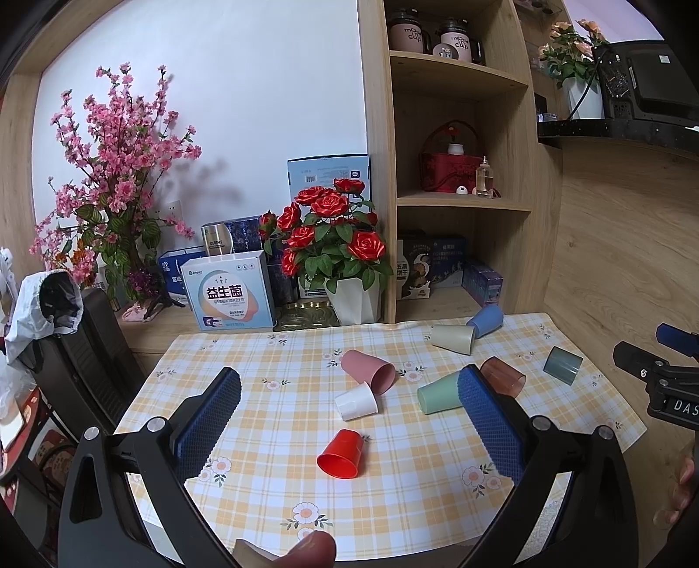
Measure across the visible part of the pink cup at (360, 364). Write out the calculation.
Real size: about 12.3 cm
Edges: (344, 354), (392, 384)
Size in the image = sqrt((392 - 344)^2 + (384 - 354)^2) = 57 px
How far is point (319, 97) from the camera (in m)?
0.783
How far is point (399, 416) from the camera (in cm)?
46.7
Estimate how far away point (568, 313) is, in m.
0.615
